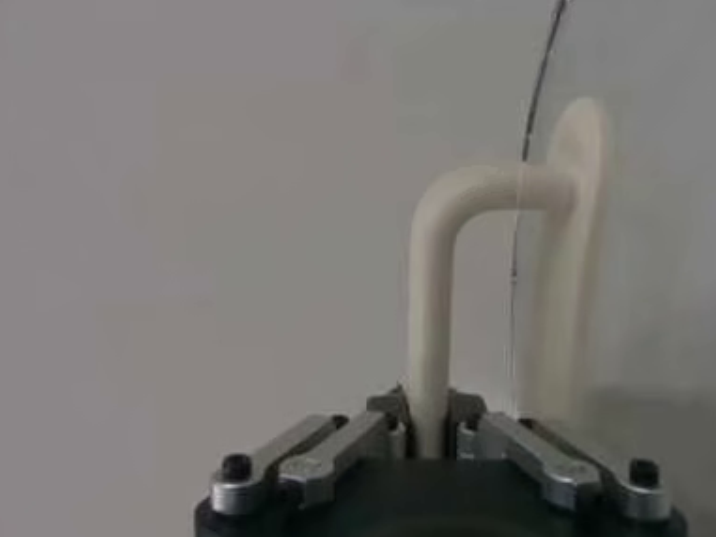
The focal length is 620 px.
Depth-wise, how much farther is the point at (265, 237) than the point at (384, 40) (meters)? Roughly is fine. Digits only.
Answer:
0.10
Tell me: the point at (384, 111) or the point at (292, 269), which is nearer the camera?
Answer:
point at (384, 111)
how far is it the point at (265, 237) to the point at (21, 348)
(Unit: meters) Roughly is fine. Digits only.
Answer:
0.32
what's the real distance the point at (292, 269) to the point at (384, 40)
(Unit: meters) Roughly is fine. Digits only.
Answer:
0.24
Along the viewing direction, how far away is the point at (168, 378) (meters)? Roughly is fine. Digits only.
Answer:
0.70
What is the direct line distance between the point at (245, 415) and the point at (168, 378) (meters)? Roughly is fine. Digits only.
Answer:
0.09
